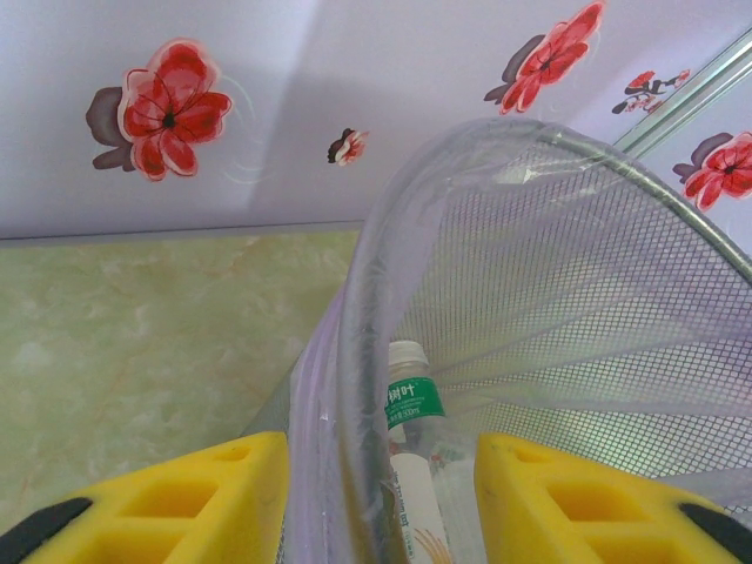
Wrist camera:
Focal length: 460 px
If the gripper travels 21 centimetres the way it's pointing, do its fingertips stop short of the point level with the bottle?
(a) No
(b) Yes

a

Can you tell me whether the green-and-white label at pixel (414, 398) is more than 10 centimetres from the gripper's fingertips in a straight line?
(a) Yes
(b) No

a

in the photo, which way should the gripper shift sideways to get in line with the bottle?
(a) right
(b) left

a

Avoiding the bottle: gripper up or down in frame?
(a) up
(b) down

a

